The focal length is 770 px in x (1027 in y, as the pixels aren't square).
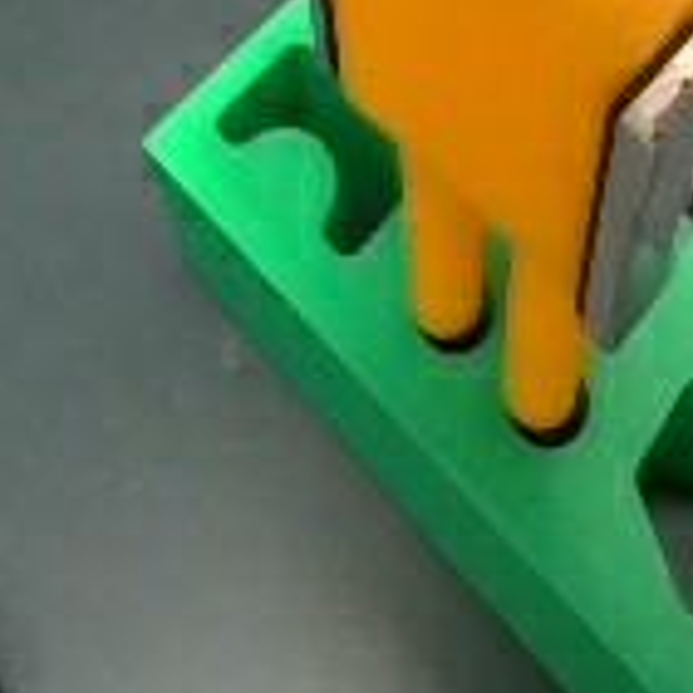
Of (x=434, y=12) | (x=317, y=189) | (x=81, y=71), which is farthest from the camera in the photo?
(x=81, y=71)

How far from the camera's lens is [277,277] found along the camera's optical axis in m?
0.221

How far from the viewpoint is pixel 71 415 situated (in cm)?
27.0

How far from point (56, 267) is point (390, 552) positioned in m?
0.149

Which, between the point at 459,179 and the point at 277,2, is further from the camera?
the point at 277,2

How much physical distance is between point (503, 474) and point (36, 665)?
0.476 ft

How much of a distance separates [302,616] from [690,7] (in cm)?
17.2

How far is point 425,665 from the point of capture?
0.224m

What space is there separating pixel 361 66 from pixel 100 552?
0.494ft

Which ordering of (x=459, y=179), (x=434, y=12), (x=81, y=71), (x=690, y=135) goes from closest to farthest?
(x=690, y=135), (x=434, y=12), (x=459, y=179), (x=81, y=71)

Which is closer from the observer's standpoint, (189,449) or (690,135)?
(690,135)

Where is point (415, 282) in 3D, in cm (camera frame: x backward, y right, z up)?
(-20.0, 1.8, 1.3)

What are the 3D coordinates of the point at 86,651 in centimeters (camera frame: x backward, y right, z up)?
(-23.8, -7.5, -6.7)

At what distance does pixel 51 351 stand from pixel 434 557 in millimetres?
145

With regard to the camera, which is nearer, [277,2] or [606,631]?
[606,631]

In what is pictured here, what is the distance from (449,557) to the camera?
230 mm

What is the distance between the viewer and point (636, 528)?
18.0cm

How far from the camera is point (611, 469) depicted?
187 millimetres

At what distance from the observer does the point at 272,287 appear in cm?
22.2

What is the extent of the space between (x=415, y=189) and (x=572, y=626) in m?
0.087

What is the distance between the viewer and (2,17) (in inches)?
13.83

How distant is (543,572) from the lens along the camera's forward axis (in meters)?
0.180

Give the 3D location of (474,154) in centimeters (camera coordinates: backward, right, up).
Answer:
(-14.4, 2.5, 2.8)
